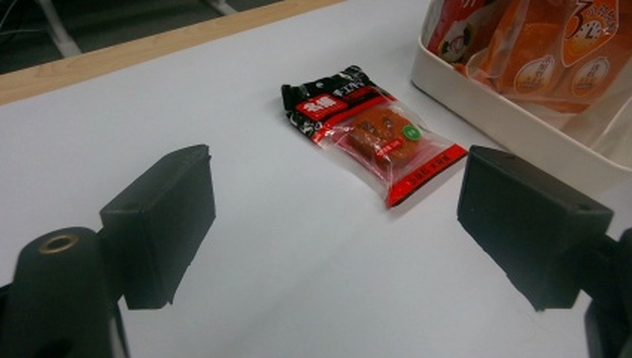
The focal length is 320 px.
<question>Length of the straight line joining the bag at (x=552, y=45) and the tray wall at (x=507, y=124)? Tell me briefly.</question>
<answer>That's roughly 76 mm.</answer>
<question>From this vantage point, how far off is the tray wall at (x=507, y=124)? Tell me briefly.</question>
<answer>Approximately 302 mm.</answer>
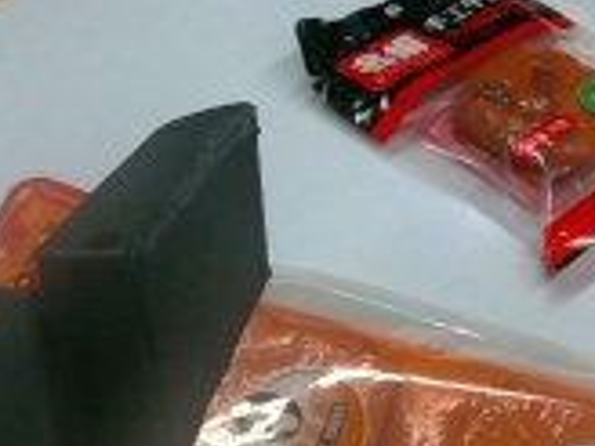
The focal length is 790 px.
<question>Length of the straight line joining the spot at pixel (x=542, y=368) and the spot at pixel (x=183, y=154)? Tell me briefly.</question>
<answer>That's roughly 170 mm.</answer>
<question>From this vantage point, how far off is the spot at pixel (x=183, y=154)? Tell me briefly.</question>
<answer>Approximately 95 mm.</answer>
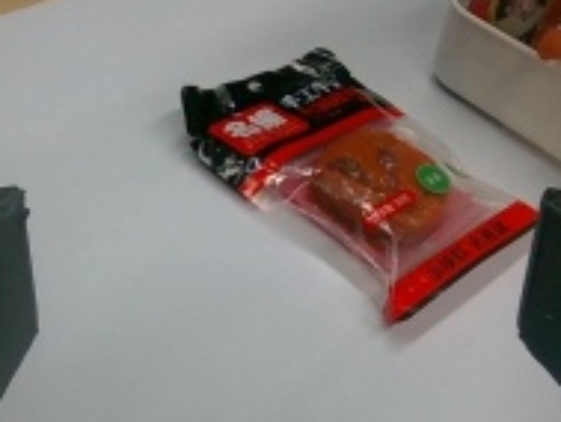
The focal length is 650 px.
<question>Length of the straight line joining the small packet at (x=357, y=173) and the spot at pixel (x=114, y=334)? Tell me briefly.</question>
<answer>That's roughly 127 mm.</answer>
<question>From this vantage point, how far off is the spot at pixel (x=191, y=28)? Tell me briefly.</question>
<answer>Approximately 386 mm.</answer>
